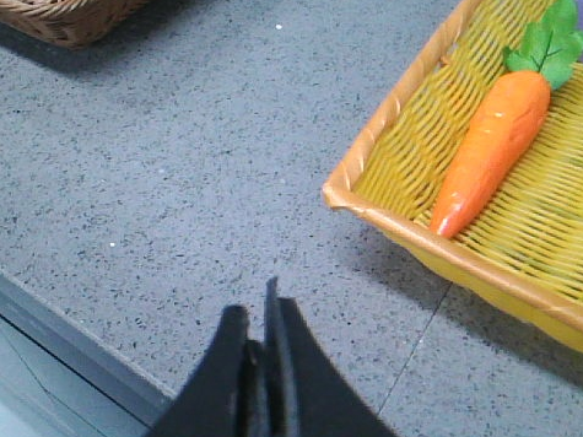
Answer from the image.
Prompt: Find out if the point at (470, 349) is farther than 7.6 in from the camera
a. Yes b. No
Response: a. Yes

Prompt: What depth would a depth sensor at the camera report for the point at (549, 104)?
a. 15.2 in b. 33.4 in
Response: a. 15.2 in

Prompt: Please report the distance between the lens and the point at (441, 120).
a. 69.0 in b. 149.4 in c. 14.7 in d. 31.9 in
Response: c. 14.7 in

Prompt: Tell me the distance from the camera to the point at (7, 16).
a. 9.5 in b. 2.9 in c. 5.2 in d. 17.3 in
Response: d. 17.3 in

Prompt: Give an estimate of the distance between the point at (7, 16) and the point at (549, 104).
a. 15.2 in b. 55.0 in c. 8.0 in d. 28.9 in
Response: a. 15.2 in

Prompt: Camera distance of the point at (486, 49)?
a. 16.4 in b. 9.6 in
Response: a. 16.4 in

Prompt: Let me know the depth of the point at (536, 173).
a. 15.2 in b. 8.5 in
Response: a. 15.2 in

